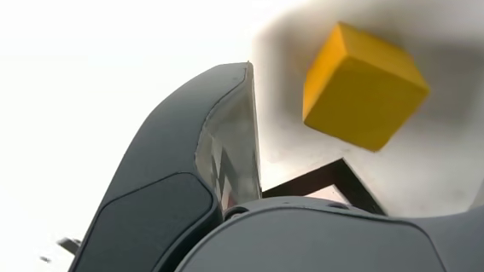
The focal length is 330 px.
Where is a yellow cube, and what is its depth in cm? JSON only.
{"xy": [364, 83], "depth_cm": 14.0}
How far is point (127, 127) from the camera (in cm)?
22.8
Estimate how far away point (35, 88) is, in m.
0.222
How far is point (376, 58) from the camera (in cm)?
14.3
